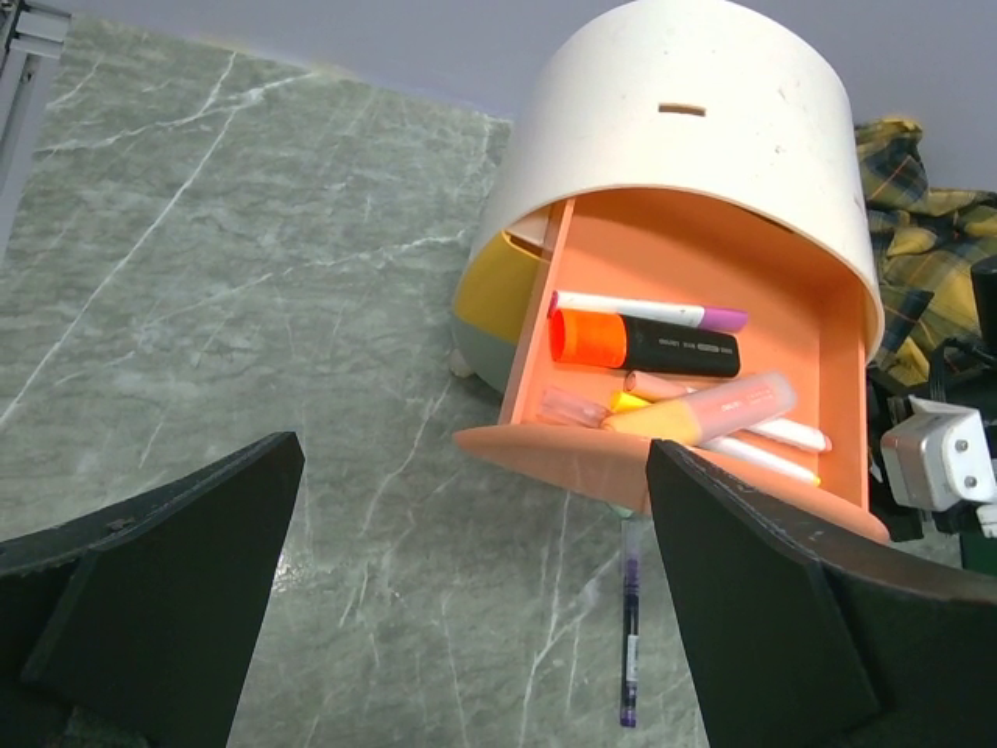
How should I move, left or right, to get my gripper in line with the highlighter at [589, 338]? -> The highlighter at [589, 338]? right.
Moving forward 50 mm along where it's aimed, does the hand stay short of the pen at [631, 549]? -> Yes
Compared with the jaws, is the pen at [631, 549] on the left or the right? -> Going by the photo, right.
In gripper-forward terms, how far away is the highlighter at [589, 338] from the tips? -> Around 4.4 in to go.
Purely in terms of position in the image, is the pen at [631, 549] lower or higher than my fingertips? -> In the image, the pen at [631, 549] appears lower than the fingertips.
